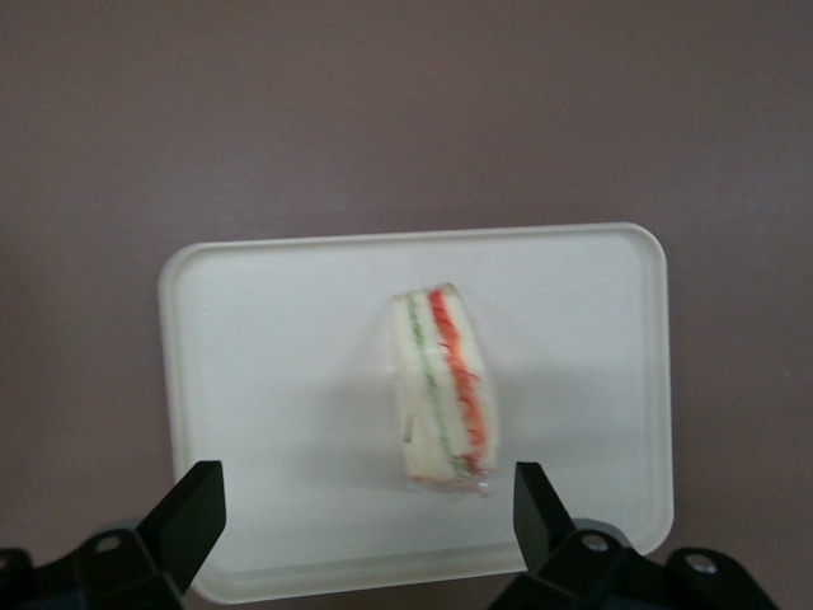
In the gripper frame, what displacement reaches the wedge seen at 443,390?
Right: 35 mm, then down: 24 mm, then forward: 153 mm
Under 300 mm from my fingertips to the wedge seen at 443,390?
Yes
